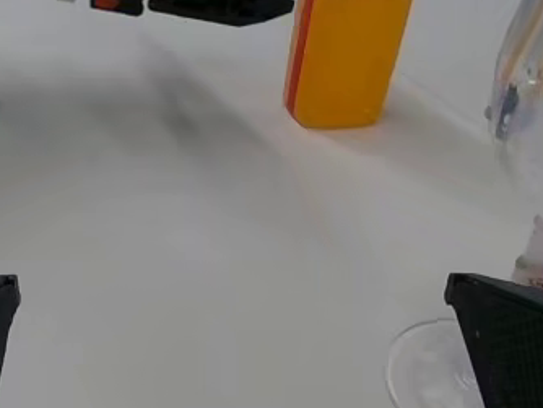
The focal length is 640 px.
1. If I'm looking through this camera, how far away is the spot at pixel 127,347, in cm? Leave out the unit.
24
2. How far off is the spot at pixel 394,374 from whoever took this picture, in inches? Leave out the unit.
10
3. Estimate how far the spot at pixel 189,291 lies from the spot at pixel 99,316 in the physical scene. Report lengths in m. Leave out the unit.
0.04
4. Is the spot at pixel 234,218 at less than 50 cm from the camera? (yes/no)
Yes.
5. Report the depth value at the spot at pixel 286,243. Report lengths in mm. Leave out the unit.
307
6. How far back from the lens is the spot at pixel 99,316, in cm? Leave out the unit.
25
